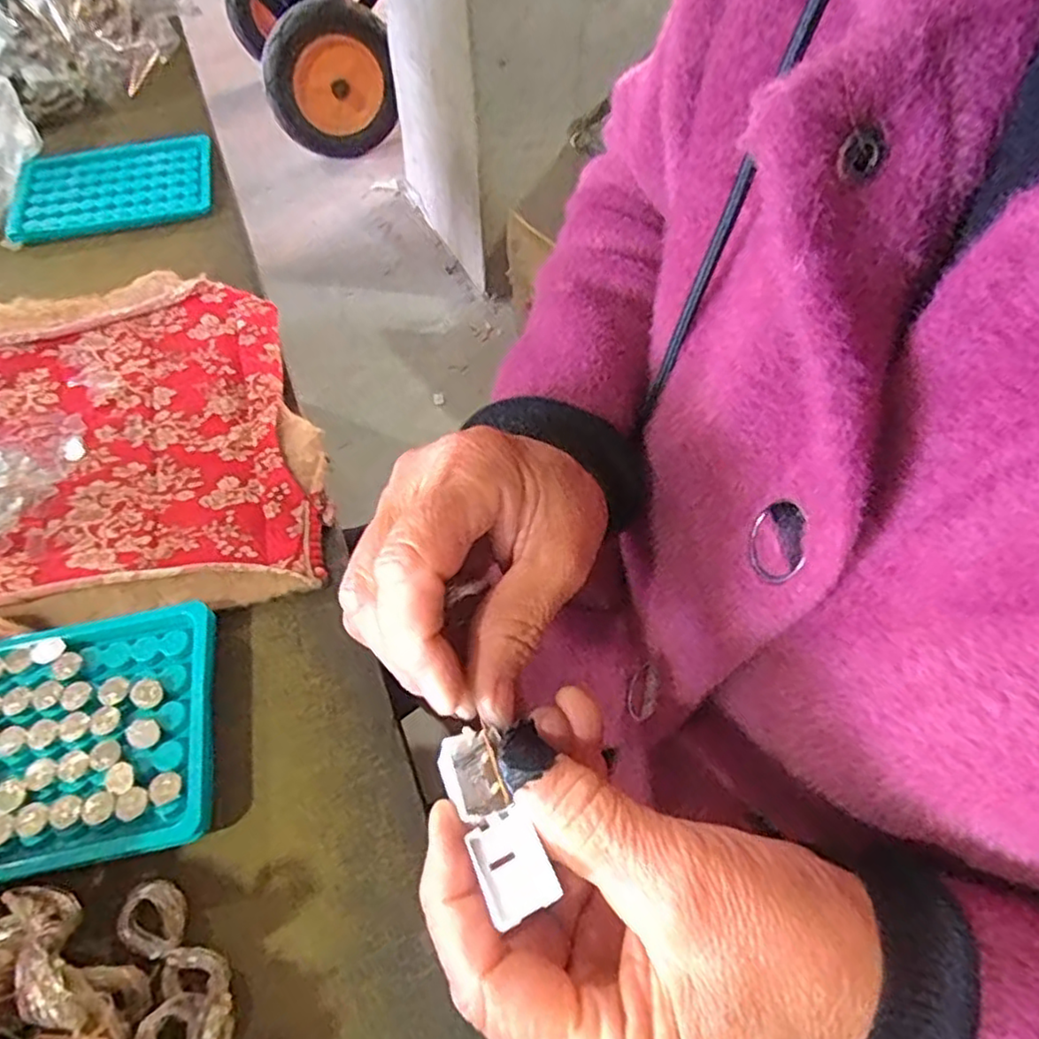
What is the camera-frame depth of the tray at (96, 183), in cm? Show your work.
Opposite edges: (9, 205), (212, 174)
Actual span across the line of sight ≈ 14.5 cm
Span in pixels = sqrt((212 - 9)^2 + (205 - 174)^2) = 205 px
Focal length ≈ 680 px
Depth = focal length * actual span / span in pixels = 680 * 14.5 / 205 = 48.1 cm
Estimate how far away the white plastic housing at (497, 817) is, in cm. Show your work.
Opposite edges: (463, 728), (529, 916)
Actual span across the line of sight ≈ 5.9 cm
Span in pixels = sqrt((529 - 463)^2 + (916 - 728)^2) = 199 px
Depth = focal length * actual span / span in pixels = 680 * 5.9 / 199 = 20.2 cm
